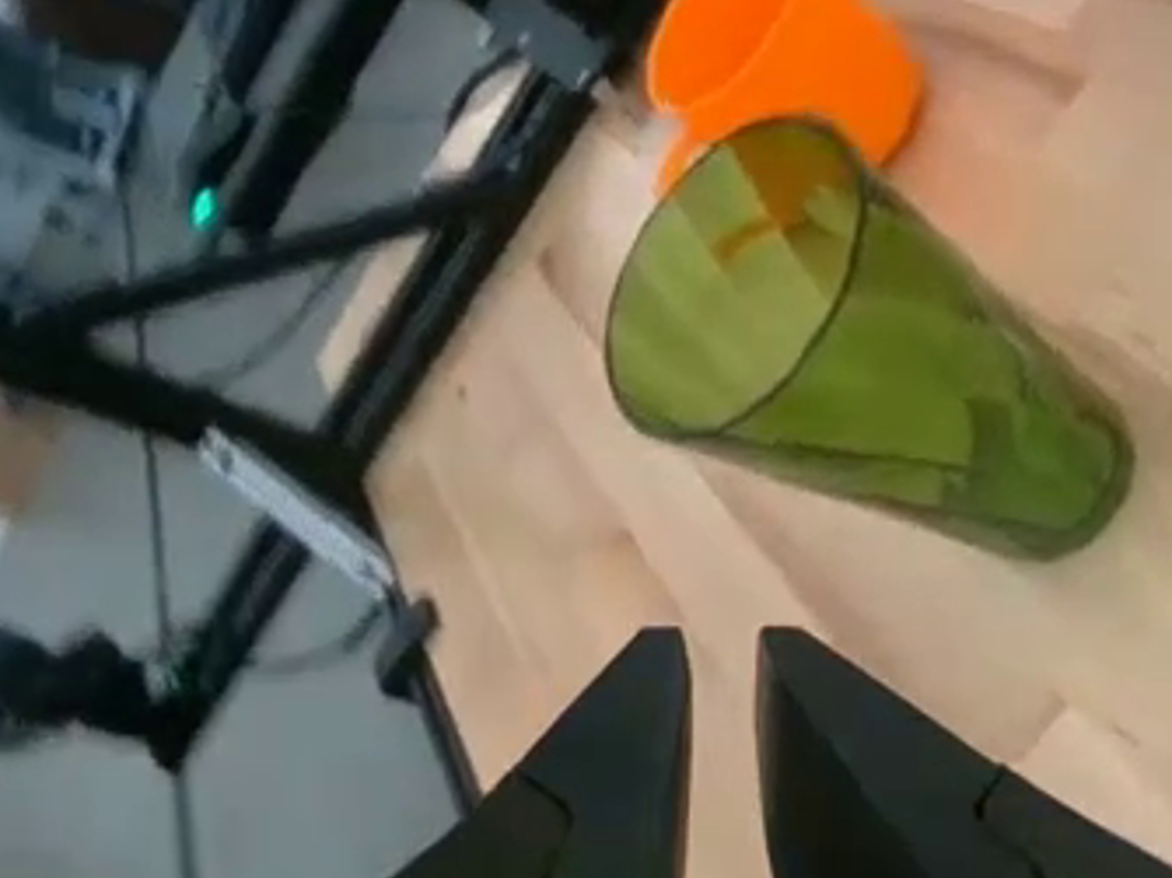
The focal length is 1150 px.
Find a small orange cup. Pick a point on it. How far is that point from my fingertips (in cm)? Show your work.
Where the fingertips would meet: pixel (745, 673), depth ≈ 10.9 cm
Small orange cup: pixel (781, 47), depth ≈ 43.2 cm
Ahead = object depth − fingertip depth = 43.2 − 10.9 = 32.3 cm
Right of the fingertips ≈ 4.5 cm
Down from the fingertips ≈ -18.1 cm
Total distance = √(ahead² + right² + down²) = √(32.3² + 4.5² + (-18.1)²) = 37.3 cm
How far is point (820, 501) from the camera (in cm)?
45.2
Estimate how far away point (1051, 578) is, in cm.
36.5
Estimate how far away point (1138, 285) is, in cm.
37.7
